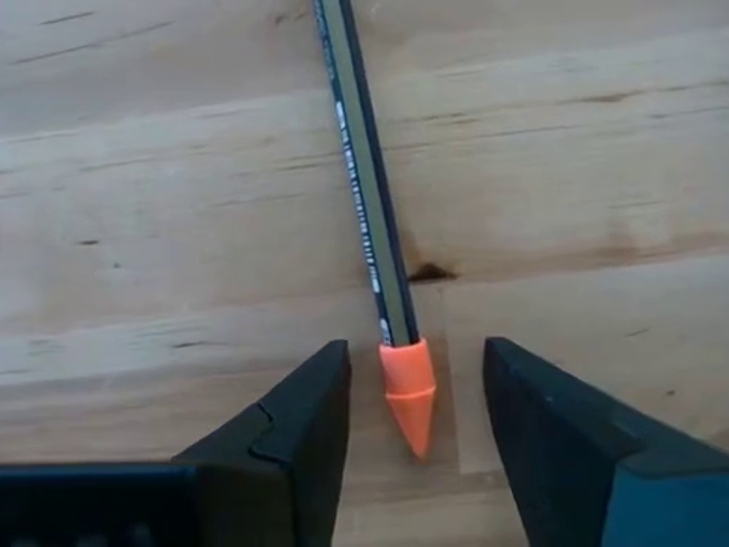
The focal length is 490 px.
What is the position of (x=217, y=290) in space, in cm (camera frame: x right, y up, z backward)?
(-3.4, -0.4, -11.7)

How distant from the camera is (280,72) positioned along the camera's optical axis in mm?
111

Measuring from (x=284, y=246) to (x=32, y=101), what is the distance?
0.221 feet

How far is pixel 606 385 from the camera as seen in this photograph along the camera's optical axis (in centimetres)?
11.1

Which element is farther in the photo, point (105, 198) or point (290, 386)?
point (105, 198)

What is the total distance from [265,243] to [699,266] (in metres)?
0.098

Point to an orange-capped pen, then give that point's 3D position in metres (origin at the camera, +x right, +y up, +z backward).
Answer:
(372,198), at (0.002, 0.016, -0.106)

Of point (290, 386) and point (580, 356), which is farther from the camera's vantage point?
point (580, 356)

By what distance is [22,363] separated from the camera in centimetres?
12.1

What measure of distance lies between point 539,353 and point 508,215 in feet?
0.108

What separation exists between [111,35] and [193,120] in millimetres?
26

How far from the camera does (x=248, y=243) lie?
0.115 m

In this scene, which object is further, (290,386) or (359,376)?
(359,376)

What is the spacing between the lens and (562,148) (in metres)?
0.108

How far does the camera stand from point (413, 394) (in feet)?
0.346

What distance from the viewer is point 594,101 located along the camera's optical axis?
0.348ft

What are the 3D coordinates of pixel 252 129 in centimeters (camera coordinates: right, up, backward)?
(-2.5, 3.3, -11.3)

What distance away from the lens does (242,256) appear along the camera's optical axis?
0.116 meters
